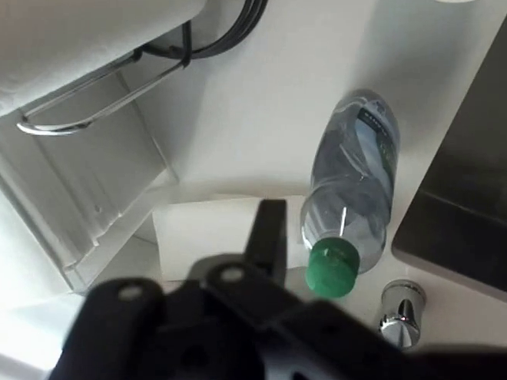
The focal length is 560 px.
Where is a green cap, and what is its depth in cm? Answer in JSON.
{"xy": [332, 269], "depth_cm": 31.0}
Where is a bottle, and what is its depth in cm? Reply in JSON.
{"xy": [346, 212], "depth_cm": 34.6}
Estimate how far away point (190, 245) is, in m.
0.564
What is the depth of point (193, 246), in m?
0.564
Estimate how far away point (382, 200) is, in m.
0.380
